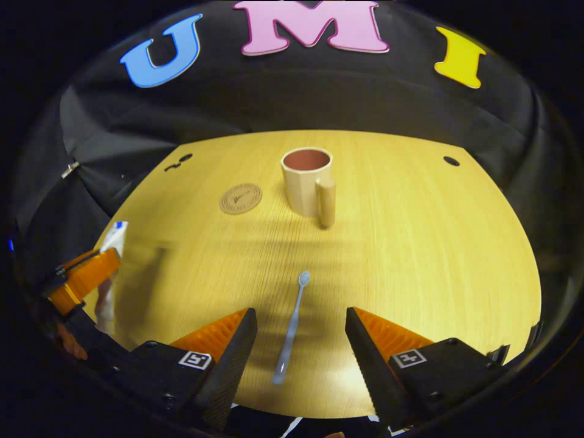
> Does point 179,184 appear closer to the camera than point 195,353 in this picture?
1) Yes 2) No
2
> What's the depth of point 269,219 in this frame?
1) 13.3 inches 2) 28.1 inches
1
> Compute the depth of point 248,188 in camera coordinates.
1) 26.6 inches 2) 16.0 inches 3) 73.7 inches 4) 44.3 inches
2
> Which one is closer to the lens, point 413,287 or point 247,218, in this image?
1) point 247,218 2) point 413,287
2
> What distance separates point 302,326 from the camera?
1) 16.5 inches 2) 8.1 inches 3) 33.4 inches 4) 67.7 inches
2
